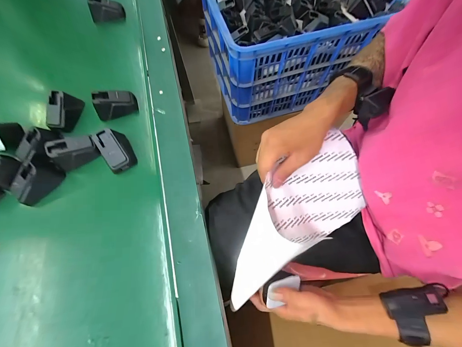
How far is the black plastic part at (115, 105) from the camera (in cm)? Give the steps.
Edge pixels: (93, 105), (138, 105)
True size ≈ 7.9 cm
Size in the image = 138 − 93 = 45 px
Focal length ≈ 210 px
Distance from the camera = focal length × true size / size in the image = 210 × 7.9 / 45 = 36.9 cm
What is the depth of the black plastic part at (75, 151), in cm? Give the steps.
Edge pixels: (51, 160), (91, 139)
True size ≈ 7.4 cm
Size in the image = √((91 − 51)² + (160 − 139)²) = 45 px
Distance from the camera = focal length × true size / size in the image = 210 × 7.4 / 45 = 34.5 cm
